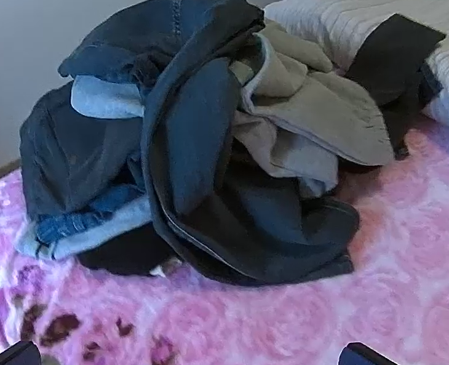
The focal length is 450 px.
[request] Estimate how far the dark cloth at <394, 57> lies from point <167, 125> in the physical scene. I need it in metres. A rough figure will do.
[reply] 0.49
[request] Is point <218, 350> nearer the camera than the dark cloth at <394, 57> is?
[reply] yes
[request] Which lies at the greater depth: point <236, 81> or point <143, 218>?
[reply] point <143, 218>
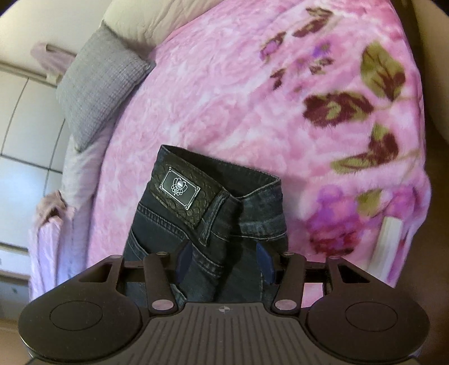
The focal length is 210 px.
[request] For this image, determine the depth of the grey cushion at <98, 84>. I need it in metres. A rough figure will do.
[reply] 0.55
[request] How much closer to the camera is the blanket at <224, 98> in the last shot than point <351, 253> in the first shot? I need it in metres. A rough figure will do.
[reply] 0.38
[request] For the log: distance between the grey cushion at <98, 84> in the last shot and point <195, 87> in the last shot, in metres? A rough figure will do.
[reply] 0.47
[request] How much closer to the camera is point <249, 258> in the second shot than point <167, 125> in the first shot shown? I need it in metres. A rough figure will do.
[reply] 0.37
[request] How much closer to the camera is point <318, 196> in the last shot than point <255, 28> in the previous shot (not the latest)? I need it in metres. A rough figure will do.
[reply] 0.47
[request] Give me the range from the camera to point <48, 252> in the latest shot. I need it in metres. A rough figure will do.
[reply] 0.54
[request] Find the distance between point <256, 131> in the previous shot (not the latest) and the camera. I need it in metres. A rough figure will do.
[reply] 0.57
